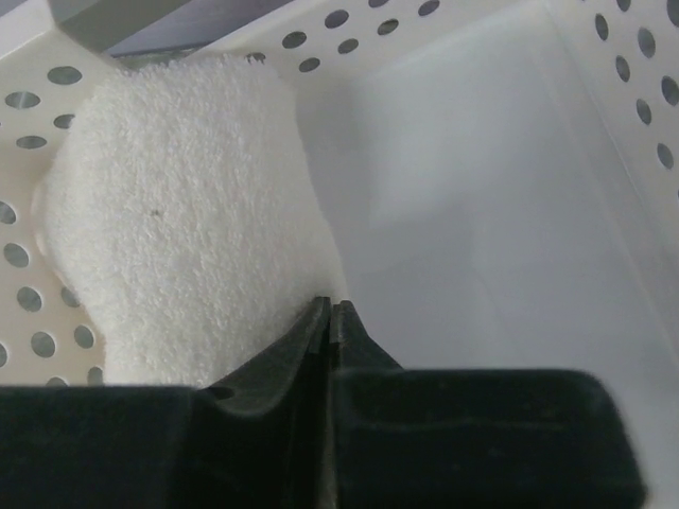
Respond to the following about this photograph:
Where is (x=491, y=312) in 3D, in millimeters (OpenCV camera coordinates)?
(54, 20, 162)

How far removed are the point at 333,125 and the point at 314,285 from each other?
66 mm

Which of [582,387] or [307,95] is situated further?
[307,95]

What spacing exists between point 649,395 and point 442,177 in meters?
0.100

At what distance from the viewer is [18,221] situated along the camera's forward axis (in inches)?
7.14

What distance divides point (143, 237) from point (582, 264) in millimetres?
145

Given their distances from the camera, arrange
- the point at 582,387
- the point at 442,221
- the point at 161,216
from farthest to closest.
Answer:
the point at 442,221
the point at 161,216
the point at 582,387

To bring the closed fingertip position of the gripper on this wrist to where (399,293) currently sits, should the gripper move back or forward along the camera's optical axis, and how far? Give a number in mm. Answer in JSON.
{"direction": "forward", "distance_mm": 21}

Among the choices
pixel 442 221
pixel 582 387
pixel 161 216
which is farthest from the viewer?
pixel 442 221

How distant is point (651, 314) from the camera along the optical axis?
0.489ft

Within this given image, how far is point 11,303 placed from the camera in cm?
17.4

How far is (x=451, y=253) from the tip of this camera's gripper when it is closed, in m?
0.049

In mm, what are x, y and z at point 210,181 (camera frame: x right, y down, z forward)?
(-41, -23, 147)

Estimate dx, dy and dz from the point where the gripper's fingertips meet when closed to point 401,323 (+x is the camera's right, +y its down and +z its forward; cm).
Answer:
(2.5, 0.8, 2.0)

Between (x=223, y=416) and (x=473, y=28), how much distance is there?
0.171 metres

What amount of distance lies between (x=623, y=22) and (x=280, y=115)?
0.116 meters

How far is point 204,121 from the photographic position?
0.489 feet

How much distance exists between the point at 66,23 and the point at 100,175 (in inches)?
1.75

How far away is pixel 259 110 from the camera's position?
0.155 meters

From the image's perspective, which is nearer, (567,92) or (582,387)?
(582,387)

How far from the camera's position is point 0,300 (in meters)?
0.171

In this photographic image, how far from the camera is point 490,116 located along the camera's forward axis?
165 millimetres

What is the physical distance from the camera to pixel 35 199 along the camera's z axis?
0.185 m

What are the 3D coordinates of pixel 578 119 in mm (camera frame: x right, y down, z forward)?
(83, -47, 157)

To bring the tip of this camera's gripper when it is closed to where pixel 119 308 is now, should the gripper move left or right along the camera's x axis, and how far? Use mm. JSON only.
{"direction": "left", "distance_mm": 67}

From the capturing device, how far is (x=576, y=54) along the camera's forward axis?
16.0cm
